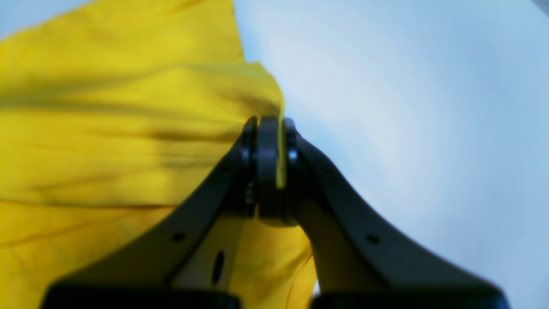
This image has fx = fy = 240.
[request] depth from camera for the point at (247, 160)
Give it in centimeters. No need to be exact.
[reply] 9 centimeters
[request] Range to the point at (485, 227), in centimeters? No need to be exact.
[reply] 18 centimeters
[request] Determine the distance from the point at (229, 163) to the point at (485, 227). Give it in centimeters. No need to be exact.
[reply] 21 centimeters
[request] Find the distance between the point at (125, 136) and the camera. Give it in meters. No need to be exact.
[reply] 0.14 meters
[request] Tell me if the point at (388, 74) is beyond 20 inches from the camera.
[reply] Nope
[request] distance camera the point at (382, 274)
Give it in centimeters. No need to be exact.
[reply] 5 centimeters
